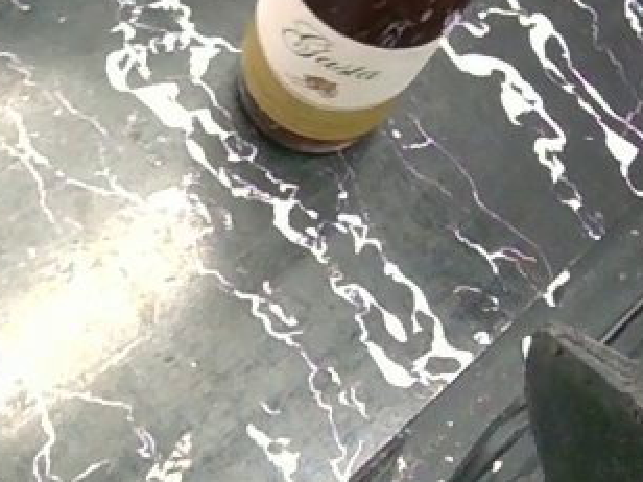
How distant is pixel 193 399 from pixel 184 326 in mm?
32

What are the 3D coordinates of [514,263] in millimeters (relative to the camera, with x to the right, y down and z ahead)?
(92, 11, 441)

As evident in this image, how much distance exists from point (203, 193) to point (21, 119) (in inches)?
3.43

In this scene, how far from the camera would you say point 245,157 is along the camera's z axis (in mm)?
419

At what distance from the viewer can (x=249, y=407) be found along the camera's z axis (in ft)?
1.257

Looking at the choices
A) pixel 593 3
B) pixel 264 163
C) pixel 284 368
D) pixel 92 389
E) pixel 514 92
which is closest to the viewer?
pixel 92 389

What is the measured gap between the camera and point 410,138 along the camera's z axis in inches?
17.59

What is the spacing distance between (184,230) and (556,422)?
0.282 m

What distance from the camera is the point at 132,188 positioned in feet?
1.310

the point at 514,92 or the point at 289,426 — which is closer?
the point at 289,426

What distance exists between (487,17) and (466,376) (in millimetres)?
192

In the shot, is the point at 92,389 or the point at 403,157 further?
the point at 403,157

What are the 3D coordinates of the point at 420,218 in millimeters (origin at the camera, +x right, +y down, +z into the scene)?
(47, -11, 434)

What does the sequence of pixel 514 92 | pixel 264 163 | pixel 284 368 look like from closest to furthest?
1. pixel 284 368
2. pixel 264 163
3. pixel 514 92

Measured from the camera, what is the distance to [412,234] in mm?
430

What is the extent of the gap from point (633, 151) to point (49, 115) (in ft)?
0.974

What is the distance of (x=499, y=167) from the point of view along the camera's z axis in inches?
17.92

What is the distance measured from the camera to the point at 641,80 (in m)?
0.497

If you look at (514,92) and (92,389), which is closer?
(92,389)

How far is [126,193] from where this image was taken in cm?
39.8

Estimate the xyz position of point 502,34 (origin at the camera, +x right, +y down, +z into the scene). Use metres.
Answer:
(0.095, -0.109, 0.482)

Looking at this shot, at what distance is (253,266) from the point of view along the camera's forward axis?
1.324 feet

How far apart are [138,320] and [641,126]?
0.285m
